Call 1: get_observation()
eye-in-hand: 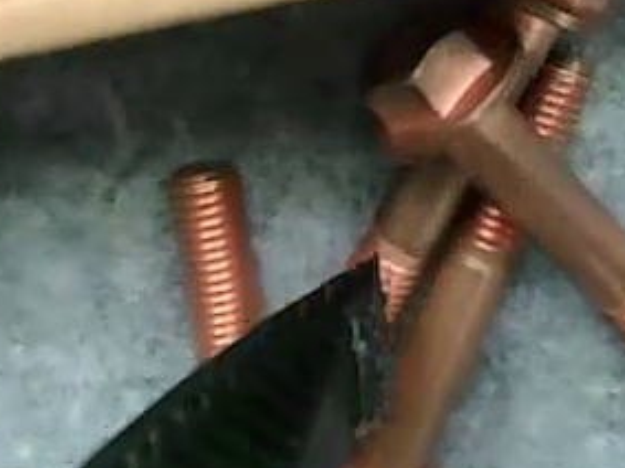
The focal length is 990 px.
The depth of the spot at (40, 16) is 7.9 cm.
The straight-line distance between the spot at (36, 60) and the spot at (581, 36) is 7.2 cm.
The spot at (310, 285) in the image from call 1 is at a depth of 14.4 cm.
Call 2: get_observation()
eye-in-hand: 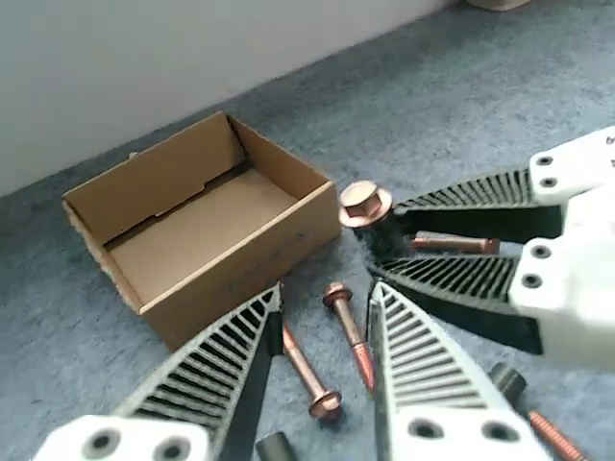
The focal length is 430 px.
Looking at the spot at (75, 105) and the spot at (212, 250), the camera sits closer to the spot at (212, 250).
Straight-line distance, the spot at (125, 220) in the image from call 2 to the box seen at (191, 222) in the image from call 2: 5.3 cm.
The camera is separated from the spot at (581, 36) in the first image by 12.7 cm.
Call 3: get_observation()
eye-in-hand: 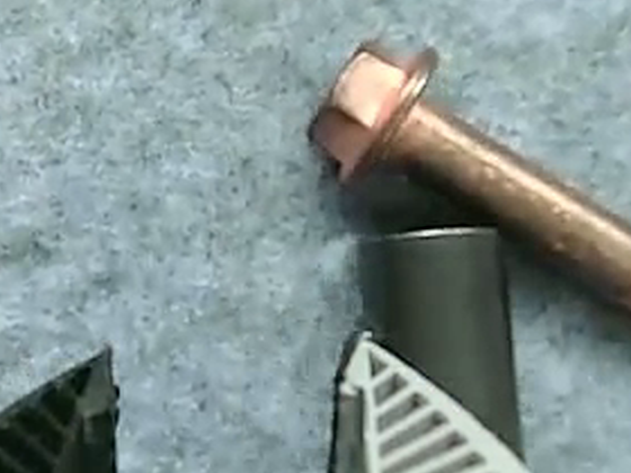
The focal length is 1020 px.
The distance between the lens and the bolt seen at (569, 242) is 13.2 cm.
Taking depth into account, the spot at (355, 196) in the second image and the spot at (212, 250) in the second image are 20.7 cm apart.
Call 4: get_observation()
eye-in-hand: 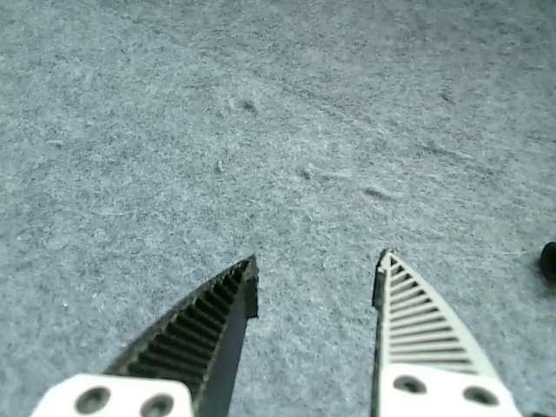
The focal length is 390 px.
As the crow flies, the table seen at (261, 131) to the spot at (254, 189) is 3.6 cm.
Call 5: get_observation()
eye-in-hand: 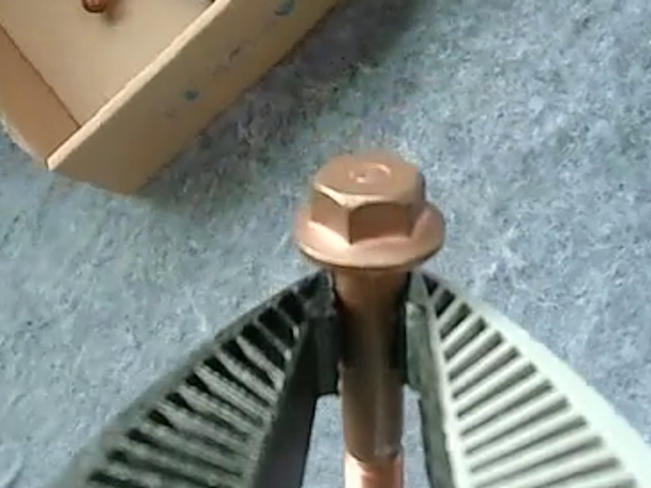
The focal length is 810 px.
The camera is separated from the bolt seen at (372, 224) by 10.3 cm.
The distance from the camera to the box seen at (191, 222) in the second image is 36.8 cm.
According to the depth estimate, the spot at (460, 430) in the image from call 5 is 9.2 cm from the camera.
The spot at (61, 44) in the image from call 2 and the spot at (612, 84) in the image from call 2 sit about 52.2 cm from each other.
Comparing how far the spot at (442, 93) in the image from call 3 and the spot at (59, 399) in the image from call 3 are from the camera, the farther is the spot at (442, 93) in the image from call 3.
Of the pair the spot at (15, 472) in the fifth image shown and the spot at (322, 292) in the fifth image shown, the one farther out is the spot at (15, 472) in the fifth image shown.
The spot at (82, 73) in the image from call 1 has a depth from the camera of 13.5 cm.
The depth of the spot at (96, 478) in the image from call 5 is 8.9 cm.
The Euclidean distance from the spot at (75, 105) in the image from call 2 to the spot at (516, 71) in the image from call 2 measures 45.3 cm.
